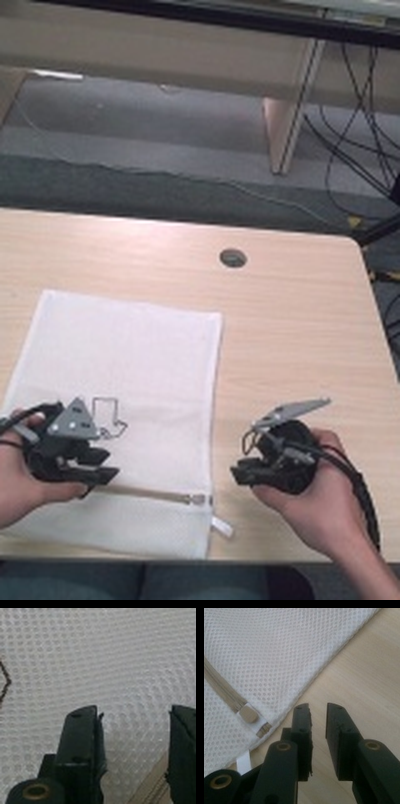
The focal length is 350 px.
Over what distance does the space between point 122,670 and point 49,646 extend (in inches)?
1.45

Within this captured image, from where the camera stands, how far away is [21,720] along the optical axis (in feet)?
0.496

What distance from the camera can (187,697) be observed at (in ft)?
0.486

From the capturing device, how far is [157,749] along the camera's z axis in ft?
0.469

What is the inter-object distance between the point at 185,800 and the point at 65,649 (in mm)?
105

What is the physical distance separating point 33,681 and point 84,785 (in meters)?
0.094

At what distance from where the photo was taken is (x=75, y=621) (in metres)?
0.174

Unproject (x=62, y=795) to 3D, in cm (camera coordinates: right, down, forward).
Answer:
(-0.7, 1.7, 6.9)

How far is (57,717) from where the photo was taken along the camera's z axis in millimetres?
152

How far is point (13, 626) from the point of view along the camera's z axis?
0.553 ft

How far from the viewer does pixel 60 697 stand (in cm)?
15.8

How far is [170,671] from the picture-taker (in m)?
0.155

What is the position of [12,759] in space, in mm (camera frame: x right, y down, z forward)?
(-33, 21, 136)

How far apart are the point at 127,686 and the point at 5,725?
55mm

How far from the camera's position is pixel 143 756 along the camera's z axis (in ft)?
0.463

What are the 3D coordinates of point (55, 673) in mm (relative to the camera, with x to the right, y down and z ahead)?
(-19, -15, 163)

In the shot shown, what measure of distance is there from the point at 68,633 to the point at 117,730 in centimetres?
5.7
